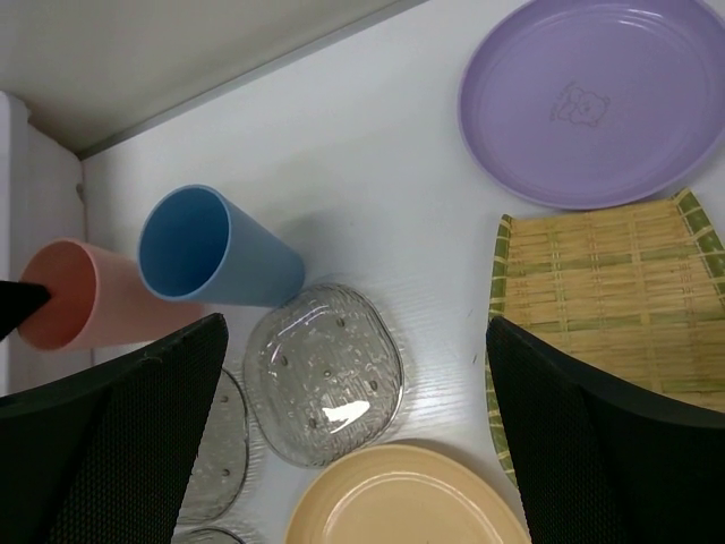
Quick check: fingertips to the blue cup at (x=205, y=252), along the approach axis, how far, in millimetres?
roughly 177 millimetres
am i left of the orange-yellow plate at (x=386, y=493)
yes
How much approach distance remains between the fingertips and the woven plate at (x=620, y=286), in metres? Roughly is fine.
roughly 0.11 metres
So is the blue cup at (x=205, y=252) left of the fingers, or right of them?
left
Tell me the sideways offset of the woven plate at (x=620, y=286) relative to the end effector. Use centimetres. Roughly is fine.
right 18 centimetres
